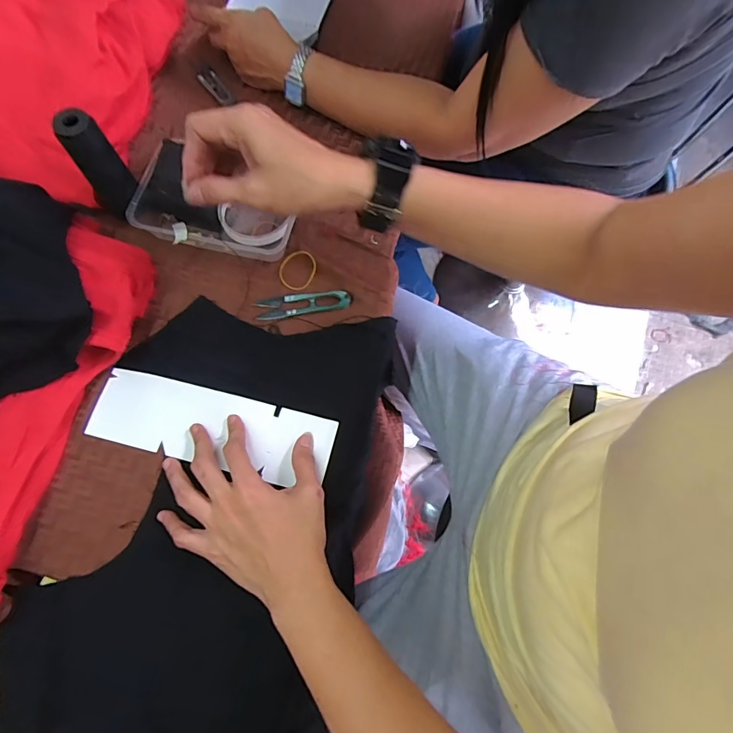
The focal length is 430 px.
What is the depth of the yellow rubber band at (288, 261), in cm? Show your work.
Edges: (297, 250), (297, 291)
Physical size ≈ 4.5 cm
Size in the image = 291 − 250 = 41 px
Distance = focal length × physical size / size in the image = 430 × 4.5 / 41 = 47.2 cm
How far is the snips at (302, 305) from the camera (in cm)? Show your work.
Edges: (256, 316), (352, 300)
Physical size ≈ 10.4 cm
Size in the image = √((352 − 256)² + (316 − 300)²) = 97 px
Distance = focal length × physical size / size in the image = 430 × 10.4 / 97 = 46.1 cm
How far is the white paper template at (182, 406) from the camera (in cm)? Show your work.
Edges: (98, 398), (329, 460)
Physical size ≈ 23.1 cm
Size in the image = √((329 − 98)² + (460 − 398)²) = 239 px
Distance = focal length × physical size / size in the image = 430 × 23.1 / 239 = 41.6 cm
